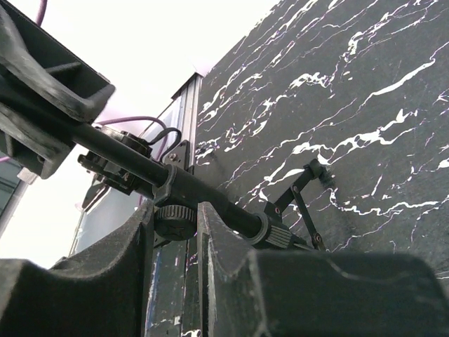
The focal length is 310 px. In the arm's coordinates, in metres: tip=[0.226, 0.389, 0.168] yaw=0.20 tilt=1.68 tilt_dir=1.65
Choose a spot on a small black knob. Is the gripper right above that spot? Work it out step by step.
Small black knob: pixel (175, 225)
Spot straight below the gripper: (176, 207)
Gap right in the picture ≈ -0.003 m
Gap up in the picture ≈ -0.008 m
Picture right, in the arm's axes = (cos(yaw), sin(yaw)) = (cos(0.20), sin(0.20)) = (0.980, 0.199)
Picture up, in the arm's axes = (-sin(yaw), cos(yaw)) = (-0.199, 0.980)
Move = gap right × picture right + gap up × picture up = -0.003 × (0.980, 0.199) + (-0.008) × (-0.199, 0.980) = (-0.001, -0.008) m
New position = tip + move = (0.226, 0.389) + (-0.001, -0.008) = (0.225, 0.381) m
Distance to move = √((-0.001)² + (-0.008)²) = 0.008 m
Lined up (within 0.02 m)? 0.008 < 0.02, so yes
